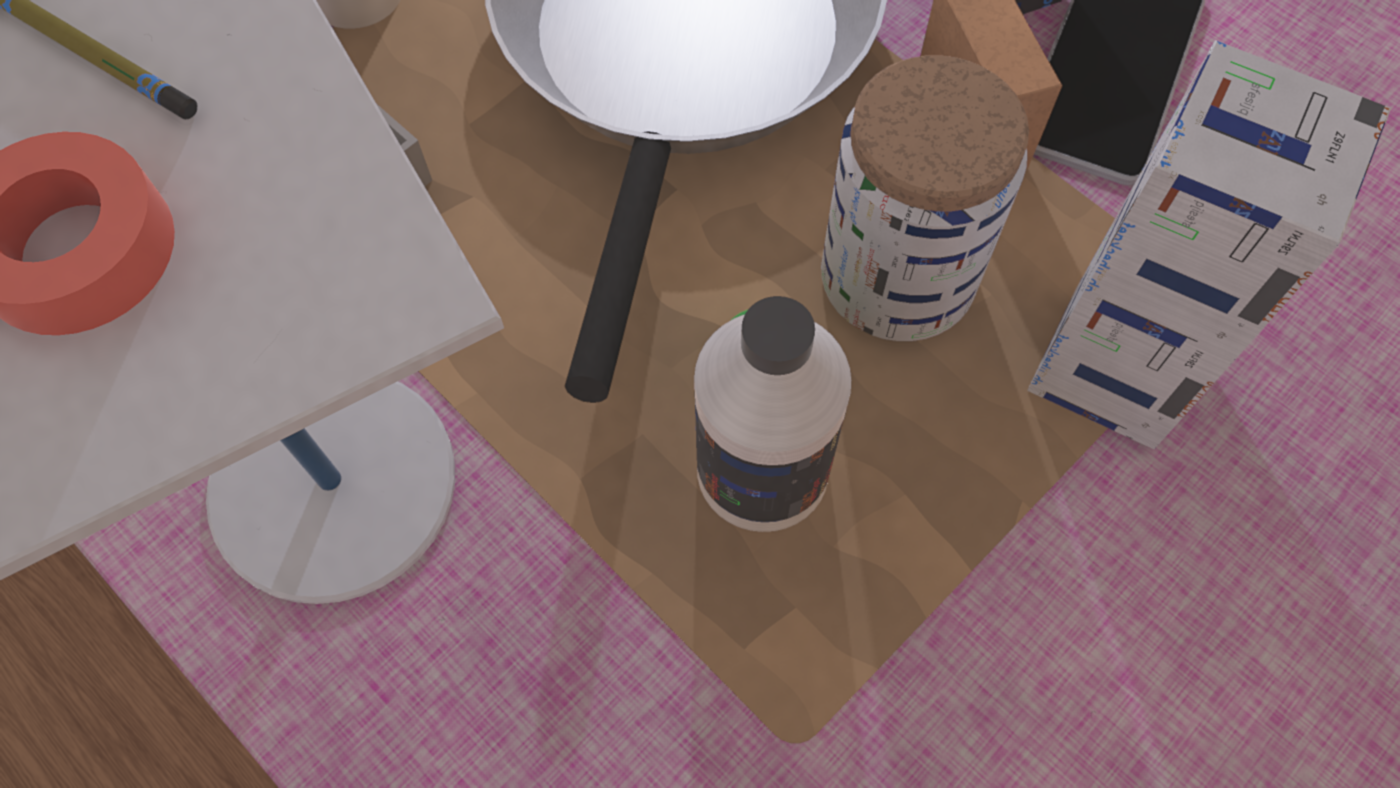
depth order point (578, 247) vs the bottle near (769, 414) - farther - Point (578, 247)
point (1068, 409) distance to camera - 63.7 cm
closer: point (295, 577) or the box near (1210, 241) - The box near (1210, 241)
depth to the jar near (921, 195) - 53.2 cm
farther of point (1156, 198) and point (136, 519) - Point (136, 519)
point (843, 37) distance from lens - 73.0 cm
